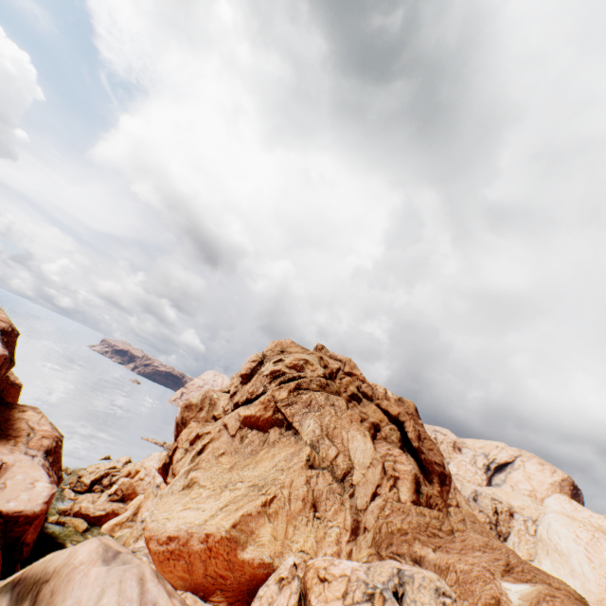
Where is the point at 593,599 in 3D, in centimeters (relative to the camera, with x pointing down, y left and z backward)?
(2232, -2182, -2278)

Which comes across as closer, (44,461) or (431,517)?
(431,517)

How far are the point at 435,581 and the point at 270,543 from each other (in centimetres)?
1194

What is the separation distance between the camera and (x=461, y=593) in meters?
19.4

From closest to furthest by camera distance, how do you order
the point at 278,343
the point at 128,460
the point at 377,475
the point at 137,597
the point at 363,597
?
the point at 137,597, the point at 363,597, the point at 377,475, the point at 278,343, the point at 128,460

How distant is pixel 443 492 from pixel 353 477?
19.4 m

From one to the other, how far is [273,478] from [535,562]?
2484 cm

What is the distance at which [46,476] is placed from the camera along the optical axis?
30141mm

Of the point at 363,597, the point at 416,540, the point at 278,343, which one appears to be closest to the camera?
the point at 363,597

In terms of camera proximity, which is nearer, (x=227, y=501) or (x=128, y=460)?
(x=227, y=501)

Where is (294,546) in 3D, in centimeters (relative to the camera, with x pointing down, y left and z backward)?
(1936, 71, -2406)

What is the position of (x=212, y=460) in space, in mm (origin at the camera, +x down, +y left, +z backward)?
(15634, 8967, -30047)

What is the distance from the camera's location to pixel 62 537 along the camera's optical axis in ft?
132

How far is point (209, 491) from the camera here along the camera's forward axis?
87.8ft

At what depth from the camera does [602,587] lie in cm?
2306

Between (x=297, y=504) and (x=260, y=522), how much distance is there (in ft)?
11.1

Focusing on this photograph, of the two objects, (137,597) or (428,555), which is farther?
(428,555)

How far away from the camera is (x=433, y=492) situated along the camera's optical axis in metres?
37.4

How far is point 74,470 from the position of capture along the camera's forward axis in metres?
61.4

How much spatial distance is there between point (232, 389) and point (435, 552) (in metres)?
25.7

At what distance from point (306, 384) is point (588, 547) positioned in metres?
27.9

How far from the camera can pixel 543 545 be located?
27.4 meters

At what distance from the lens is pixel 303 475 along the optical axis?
91.3ft
